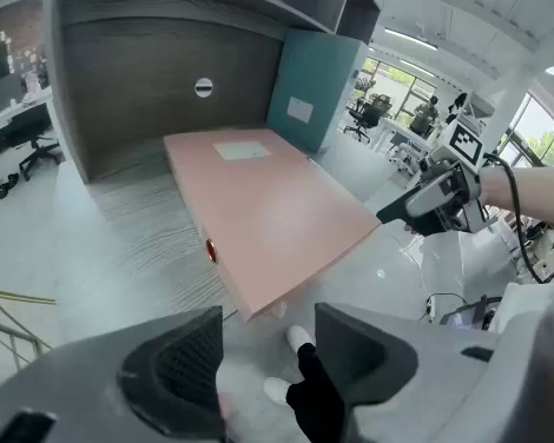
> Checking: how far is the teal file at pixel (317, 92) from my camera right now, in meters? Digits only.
0.427
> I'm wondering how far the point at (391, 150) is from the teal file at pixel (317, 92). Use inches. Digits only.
149.1
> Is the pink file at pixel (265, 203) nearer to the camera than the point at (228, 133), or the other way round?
pink file at pixel (265, 203)
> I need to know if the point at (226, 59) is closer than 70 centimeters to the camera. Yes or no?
Yes.
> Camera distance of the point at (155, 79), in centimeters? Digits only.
27.8
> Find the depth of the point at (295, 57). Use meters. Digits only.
0.411
